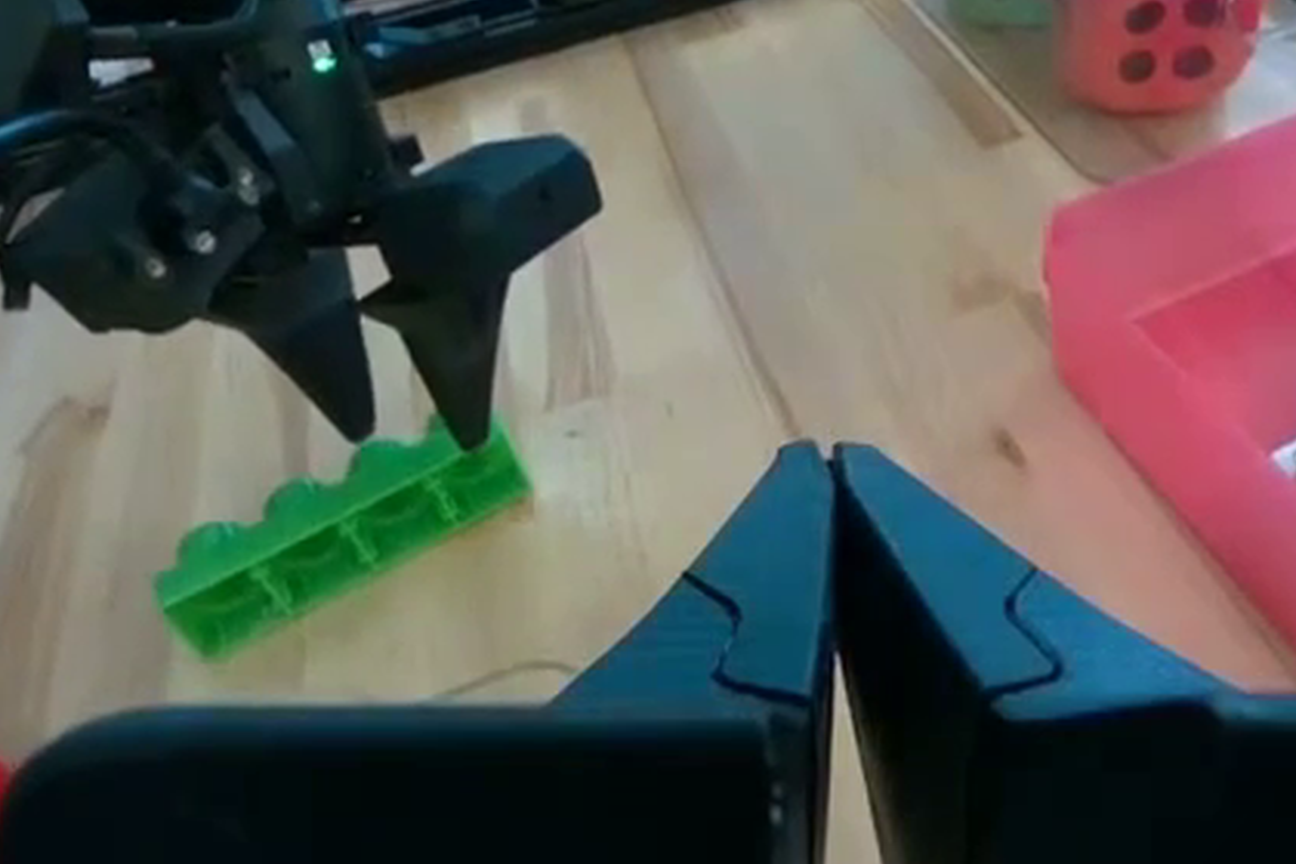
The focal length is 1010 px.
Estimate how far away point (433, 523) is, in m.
0.37
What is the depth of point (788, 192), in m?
0.49
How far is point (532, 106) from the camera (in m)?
0.57
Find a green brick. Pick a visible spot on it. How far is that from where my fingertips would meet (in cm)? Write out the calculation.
Where the fingertips would meet: at (850, 505), depth ≈ 10.9 cm
Green brick: at (251, 572), depth ≈ 33.8 cm
Forward = object depth − fingertip depth = 33.8 − 10.9 = 22.9 cm
Right of the fingertips ≈ -18.0 cm
Down from the fingertips ≈ 6.2 cm
Distance = √(forward² + right² + down²) = √(22.9² + (-18.0)² + 6.2²) = 29.8 cm
